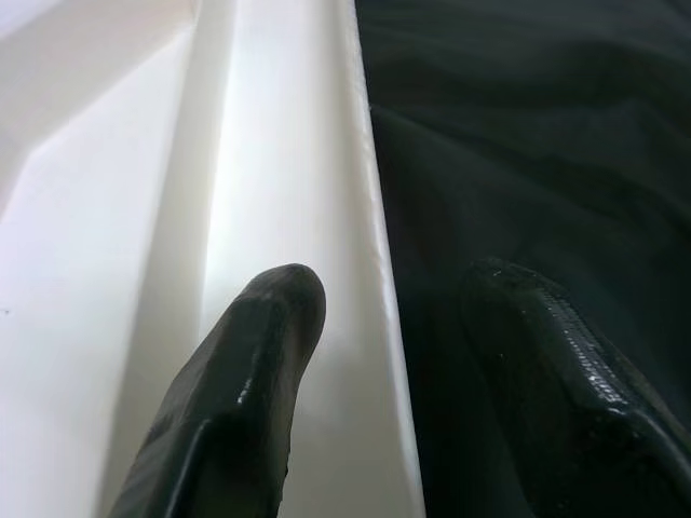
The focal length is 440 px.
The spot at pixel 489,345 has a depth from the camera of 3 in.
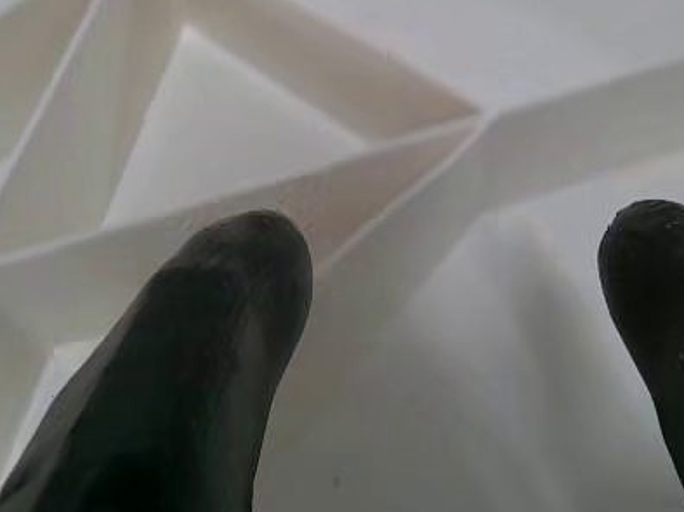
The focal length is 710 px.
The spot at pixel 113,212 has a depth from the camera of 6 in.
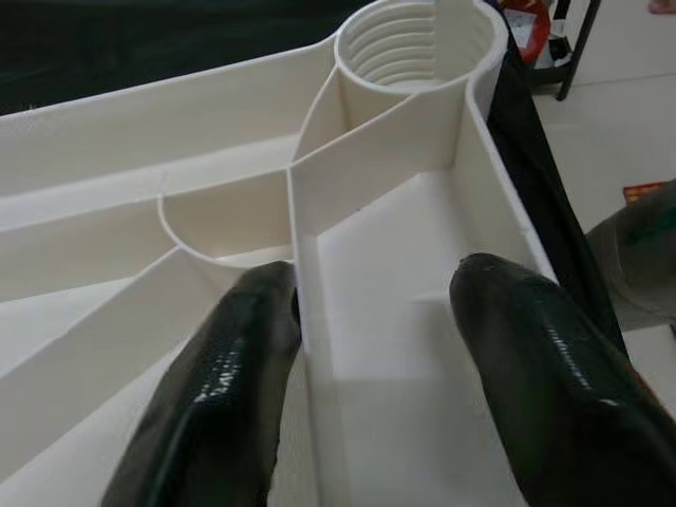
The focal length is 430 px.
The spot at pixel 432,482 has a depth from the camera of 4 in.
